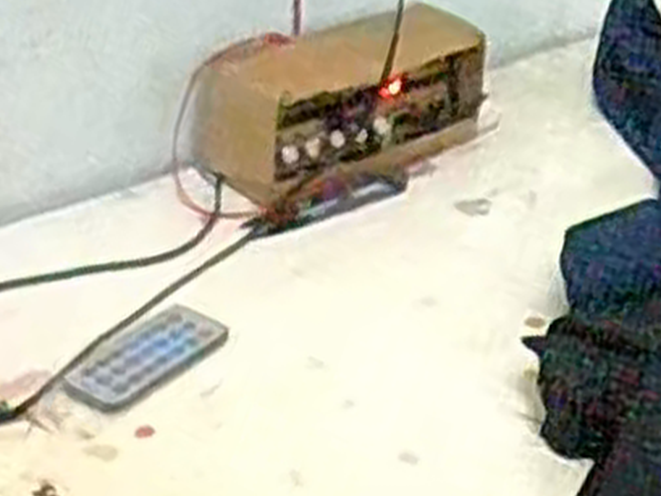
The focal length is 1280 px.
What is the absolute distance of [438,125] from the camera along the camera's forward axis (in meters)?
0.84

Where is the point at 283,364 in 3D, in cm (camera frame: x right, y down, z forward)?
(-2.3, 5.8, 64.1)

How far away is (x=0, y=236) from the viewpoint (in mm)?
744

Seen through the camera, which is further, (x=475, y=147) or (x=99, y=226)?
(x=475, y=147)

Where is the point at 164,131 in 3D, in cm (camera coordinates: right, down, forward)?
(-10.4, -7.3, 81.0)

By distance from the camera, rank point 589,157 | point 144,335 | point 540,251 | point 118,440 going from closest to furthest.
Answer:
point 118,440 → point 144,335 → point 540,251 → point 589,157

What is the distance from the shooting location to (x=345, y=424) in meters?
0.61

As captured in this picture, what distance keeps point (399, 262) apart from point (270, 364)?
0.383ft

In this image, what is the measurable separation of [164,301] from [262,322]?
57 mm

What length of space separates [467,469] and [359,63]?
11.79 inches

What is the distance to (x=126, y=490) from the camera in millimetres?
570

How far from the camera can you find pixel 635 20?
907 millimetres

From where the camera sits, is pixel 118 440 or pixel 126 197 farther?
pixel 126 197

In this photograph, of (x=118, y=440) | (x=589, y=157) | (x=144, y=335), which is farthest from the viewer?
(x=589, y=157)

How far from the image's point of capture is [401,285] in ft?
2.30

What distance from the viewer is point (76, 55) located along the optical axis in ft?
2.50

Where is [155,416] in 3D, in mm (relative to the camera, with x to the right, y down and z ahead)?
(-83, 80, 612)

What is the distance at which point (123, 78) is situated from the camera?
2.567 feet

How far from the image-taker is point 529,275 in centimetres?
71.3

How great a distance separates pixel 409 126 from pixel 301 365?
24.1cm

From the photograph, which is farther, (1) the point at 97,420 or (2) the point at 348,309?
(2) the point at 348,309

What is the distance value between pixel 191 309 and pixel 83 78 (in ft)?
0.58

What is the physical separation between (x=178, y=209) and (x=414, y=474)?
0.26 m
